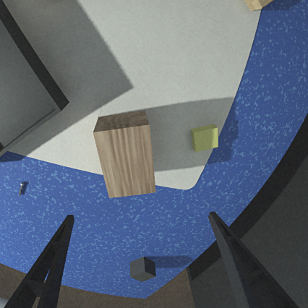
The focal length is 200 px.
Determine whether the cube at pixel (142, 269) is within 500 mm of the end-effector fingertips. yes
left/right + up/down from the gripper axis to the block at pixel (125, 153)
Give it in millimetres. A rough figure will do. left: 11 mm / up: 9 mm
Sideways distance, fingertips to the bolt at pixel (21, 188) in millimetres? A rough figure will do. left: 153 mm
